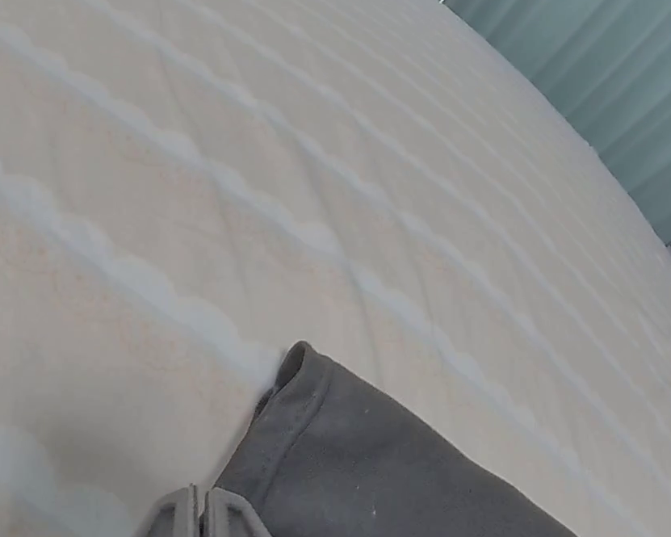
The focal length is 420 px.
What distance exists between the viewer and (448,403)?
214 mm

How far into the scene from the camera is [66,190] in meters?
0.14

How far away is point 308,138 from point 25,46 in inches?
7.01

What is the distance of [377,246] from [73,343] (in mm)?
171

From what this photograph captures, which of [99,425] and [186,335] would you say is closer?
[99,425]

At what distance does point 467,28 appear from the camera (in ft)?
3.45

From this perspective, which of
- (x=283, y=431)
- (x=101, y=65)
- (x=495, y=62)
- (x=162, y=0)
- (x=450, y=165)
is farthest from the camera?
(x=495, y=62)

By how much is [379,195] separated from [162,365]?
18.7 centimetres

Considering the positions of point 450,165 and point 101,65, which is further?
point 450,165

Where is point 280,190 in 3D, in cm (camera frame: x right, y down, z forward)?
(-2.8, -4.1, 22.1)

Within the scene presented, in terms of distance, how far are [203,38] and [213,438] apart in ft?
0.88

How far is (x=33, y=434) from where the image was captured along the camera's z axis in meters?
0.09

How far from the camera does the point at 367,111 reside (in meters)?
0.34

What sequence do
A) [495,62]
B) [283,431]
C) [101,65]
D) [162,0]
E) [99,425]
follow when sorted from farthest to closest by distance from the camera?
[495,62], [162,0], [101,65], [283,431], [99,425]

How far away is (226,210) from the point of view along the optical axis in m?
0.19

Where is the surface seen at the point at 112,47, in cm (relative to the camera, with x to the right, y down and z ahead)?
(-12.5, -13.7, 21.0)

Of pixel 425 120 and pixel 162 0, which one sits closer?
pixel 162 0

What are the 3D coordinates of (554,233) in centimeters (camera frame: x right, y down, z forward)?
(24.7, -3.9, 46.9)

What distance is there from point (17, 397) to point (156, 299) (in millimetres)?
62

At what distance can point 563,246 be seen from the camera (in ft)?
1.53

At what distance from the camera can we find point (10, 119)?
5.61 inches

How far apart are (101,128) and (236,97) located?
0.329ft

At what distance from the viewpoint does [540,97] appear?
108.0cm
